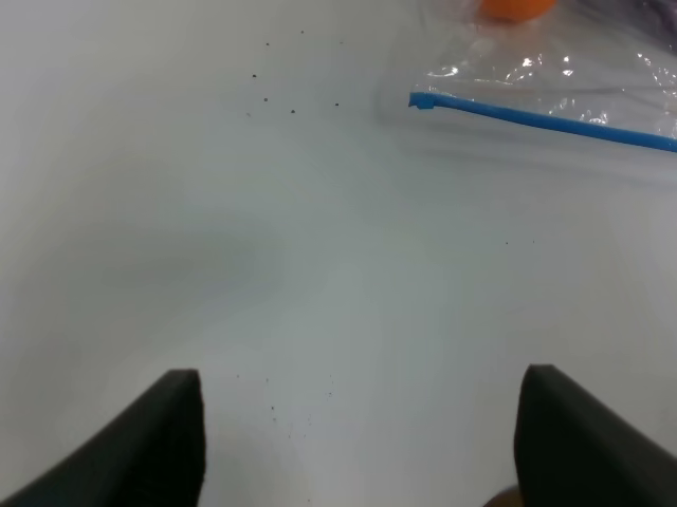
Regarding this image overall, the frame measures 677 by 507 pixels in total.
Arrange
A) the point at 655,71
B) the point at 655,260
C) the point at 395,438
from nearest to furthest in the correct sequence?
the point at 395,438, the point at 655,260, the point at 655,71

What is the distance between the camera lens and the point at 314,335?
383 millimetres

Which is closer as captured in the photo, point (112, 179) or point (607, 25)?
point (112, 179)

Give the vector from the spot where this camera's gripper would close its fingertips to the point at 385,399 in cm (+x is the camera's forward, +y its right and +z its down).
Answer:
(23.6, 2.0, 5.0)

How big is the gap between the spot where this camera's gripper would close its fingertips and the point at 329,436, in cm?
23.3

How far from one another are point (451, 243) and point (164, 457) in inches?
12.92

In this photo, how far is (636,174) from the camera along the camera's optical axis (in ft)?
1.529

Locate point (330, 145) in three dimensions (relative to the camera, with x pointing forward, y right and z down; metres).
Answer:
(0.459, -0.010, -0.080)

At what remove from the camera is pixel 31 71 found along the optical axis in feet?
1.563

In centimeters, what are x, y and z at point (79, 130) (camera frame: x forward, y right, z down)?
(45.1, -18.4, -8.9)

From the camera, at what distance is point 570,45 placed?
0.521 meters

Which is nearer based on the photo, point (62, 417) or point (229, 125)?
point (62, 417)

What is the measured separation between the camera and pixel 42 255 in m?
0.403

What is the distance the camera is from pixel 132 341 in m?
0.376

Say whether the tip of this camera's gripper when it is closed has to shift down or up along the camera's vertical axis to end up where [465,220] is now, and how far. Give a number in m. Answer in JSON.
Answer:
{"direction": "up", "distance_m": 0.055}

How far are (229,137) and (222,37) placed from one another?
10.0 centimetres

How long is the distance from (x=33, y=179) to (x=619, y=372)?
0.387m

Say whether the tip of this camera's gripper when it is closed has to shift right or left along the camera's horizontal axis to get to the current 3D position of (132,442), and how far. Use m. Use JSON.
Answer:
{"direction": "left", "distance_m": 0.037}

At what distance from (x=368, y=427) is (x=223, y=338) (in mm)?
100

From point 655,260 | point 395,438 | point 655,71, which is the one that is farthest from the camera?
point 655,71

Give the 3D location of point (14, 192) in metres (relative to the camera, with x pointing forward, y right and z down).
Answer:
(0.424, -0.216, -0.042)

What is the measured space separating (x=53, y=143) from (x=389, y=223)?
9.35 inches

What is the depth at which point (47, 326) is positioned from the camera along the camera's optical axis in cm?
37.9

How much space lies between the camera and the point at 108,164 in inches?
17.28

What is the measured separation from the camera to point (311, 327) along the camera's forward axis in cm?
38.5

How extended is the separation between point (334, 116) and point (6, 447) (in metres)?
0.296

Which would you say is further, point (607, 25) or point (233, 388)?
point (607, 25)
